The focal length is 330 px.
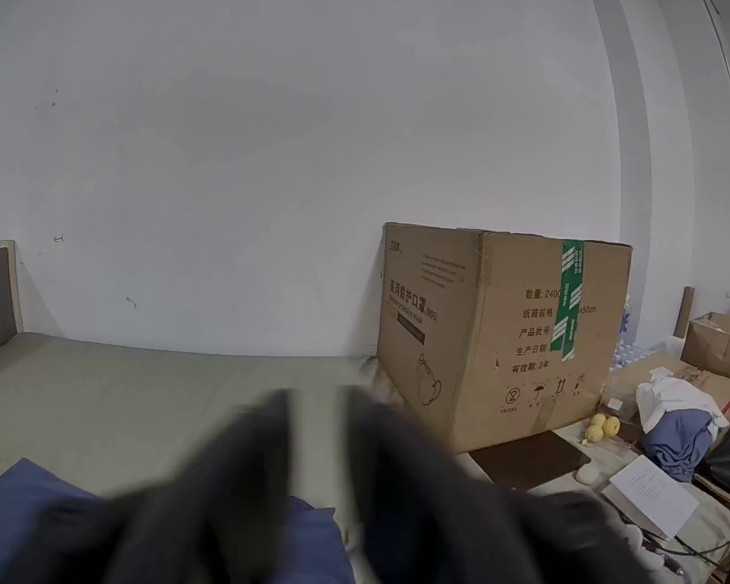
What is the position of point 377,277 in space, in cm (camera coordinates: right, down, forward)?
(4.5, -5.3, 121.0)

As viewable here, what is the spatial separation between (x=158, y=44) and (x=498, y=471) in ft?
5.469

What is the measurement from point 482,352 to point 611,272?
44.1 centimetres

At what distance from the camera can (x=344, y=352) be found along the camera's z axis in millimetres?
1235

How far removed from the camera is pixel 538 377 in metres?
0.701

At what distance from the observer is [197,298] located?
1.054 meters

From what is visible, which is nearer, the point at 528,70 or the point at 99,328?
the point at 99,328

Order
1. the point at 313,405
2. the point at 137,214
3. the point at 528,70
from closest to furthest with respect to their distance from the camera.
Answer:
the point at 313,405 < the point at 137,214 < the point at 528,70

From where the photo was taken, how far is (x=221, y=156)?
970mm

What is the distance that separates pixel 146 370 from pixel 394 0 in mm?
1672

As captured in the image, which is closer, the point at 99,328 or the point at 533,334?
the point at 533,334

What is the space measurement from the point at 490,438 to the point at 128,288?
1.227m

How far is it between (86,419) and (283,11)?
1463mm

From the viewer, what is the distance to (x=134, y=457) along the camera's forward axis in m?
0.512

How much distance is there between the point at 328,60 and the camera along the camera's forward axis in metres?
0.983

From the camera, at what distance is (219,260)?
104.7 centimetres

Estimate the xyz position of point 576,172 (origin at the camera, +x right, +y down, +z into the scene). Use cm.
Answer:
(109.3, -55.7, 137.8)

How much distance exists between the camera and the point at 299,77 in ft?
3.192

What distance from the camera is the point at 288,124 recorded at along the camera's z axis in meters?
1.005

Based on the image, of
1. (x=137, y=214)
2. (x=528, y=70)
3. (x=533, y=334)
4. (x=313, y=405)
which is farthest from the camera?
(x=528, y=70)

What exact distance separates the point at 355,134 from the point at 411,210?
1.127 feet

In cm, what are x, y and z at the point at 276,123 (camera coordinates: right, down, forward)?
(-29.7, -57.5, 99.3)

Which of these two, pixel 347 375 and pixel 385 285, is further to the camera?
pixel 385 285
